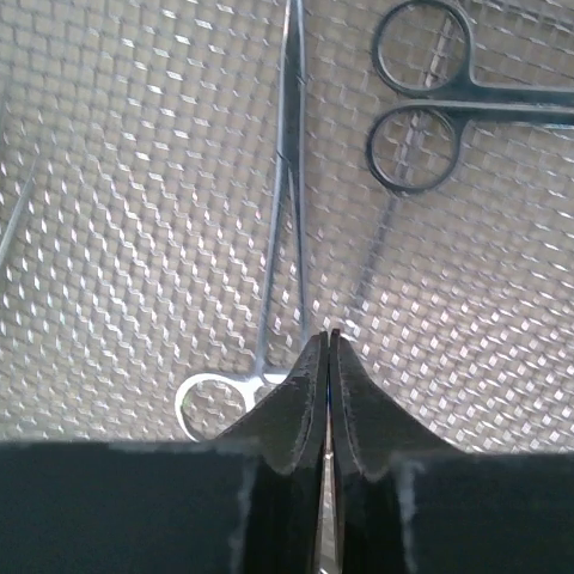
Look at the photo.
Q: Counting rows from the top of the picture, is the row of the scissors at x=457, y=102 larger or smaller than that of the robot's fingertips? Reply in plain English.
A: The row number is smaller for the scissors at x=457, y=102.
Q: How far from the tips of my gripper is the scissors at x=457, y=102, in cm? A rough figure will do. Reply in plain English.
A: Around 8cm to the scissors at x=457, y=102.
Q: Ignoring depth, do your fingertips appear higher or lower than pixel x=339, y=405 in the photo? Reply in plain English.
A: The fingertips are higher in the photo.
